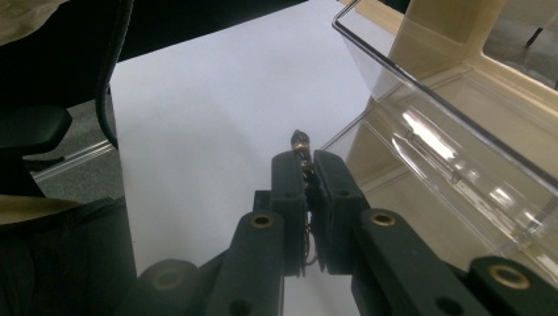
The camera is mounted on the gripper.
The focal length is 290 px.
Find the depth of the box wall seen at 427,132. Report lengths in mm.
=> The camera is 191 mm from the box wall seen at 427,132.
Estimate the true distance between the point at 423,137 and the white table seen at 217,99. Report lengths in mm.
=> Around 332 mm.
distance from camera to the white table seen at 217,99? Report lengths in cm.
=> Maybe 45.3 cm.
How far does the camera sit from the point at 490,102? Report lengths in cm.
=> Looks like 21.1 cm.
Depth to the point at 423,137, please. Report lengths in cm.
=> The depth is 19.5 cm.
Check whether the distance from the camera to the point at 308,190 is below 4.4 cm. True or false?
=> False
